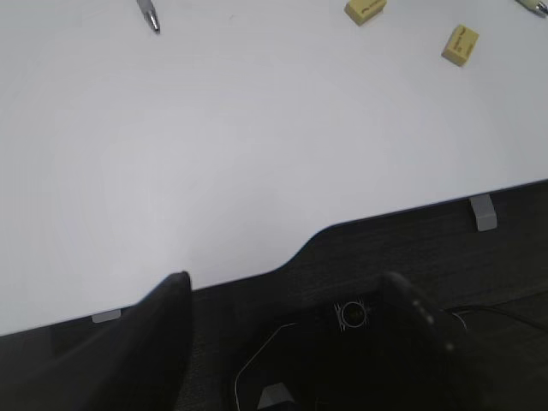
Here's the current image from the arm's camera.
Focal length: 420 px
1. how much do we shift the wrist sideways to center the fingers on the grey pen at (152, 16)
Roughly is fine.
left: 4 inches
2. Identify whether the end effector should move up or down in the wrist image to point at the grey pen at (152, 16).
up
3. How far does the hand have to reach forward to get level with the grey pen at (152, 16)? Roughly is fine.
~11 inches
